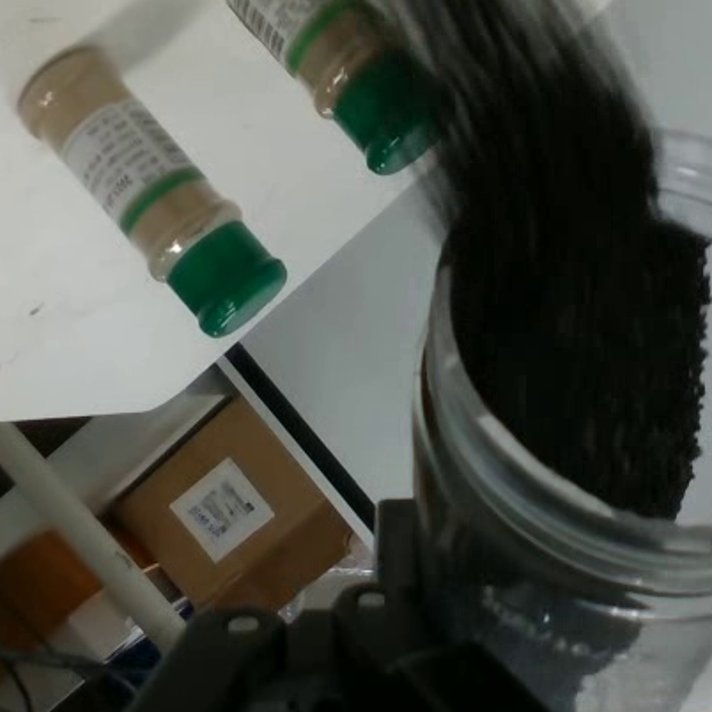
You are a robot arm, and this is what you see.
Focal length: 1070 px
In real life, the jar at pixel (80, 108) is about one hundred four millimetres long.
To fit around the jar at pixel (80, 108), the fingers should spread thirty-two millimetres.
